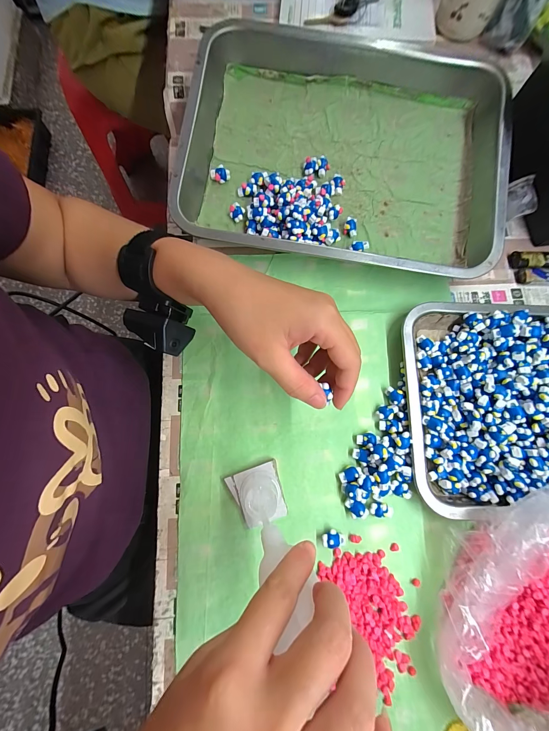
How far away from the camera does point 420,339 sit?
0.986 ft

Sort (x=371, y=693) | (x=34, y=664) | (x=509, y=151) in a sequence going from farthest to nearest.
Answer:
(x=34, y=664)
(x=509, y=151)
(x=371, y=693)

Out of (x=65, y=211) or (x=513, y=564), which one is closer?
(x=513, y=564)

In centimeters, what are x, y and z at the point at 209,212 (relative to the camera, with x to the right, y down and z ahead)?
(-7.7, -18.3, 33.8)

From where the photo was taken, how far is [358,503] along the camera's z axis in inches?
10.46

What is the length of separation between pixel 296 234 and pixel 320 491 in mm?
265

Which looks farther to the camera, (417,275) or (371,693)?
(417,275)

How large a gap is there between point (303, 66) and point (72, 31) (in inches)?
25.13

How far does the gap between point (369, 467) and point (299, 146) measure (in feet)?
1.258

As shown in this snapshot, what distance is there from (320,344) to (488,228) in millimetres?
258

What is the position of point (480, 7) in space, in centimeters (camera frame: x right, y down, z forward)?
(24.1, -41.8, 33.0)

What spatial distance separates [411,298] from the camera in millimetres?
318

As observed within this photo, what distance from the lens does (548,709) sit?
22.6 cm

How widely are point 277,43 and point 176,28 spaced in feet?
0.655

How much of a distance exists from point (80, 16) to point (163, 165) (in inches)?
41.19

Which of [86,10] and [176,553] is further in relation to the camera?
[86,10]

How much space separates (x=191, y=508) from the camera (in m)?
0.264

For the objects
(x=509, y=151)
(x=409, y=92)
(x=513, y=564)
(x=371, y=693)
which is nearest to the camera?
(x=371, y=693)

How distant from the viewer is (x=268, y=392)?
29.4cm

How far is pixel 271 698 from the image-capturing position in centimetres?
11.7

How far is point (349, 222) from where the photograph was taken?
1.050 feet

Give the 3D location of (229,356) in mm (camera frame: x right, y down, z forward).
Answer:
(-47, -10, 298)

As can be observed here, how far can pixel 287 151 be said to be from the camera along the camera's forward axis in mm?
351
